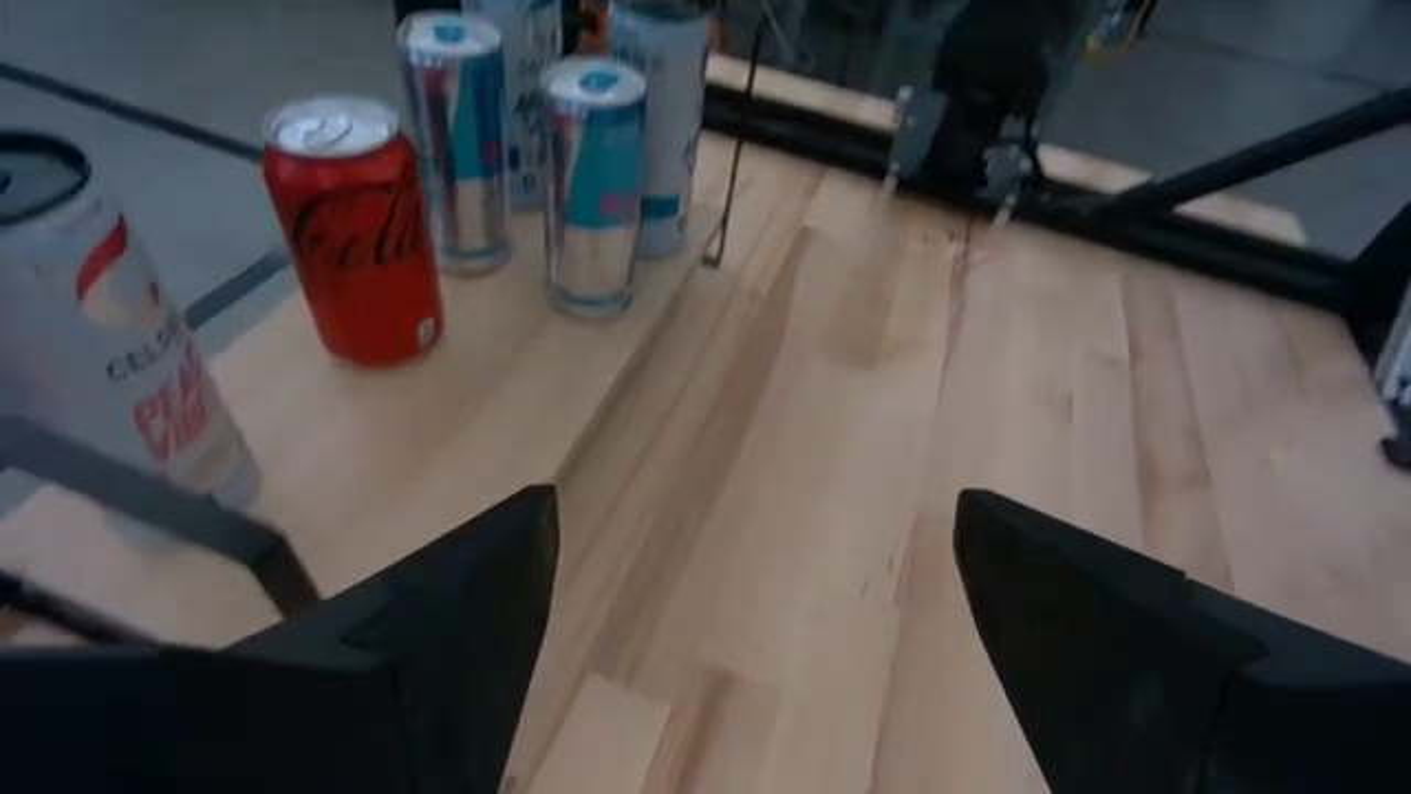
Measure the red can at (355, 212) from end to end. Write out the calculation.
Actual span ≈ 13.0 cm
Edge pixels: (317, 97), (405, 360)
Apparent span = √((405 − 317)² + (360 − 97)²) = 277 px
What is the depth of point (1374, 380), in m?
0.573
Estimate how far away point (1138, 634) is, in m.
0.070
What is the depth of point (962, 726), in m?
0.338
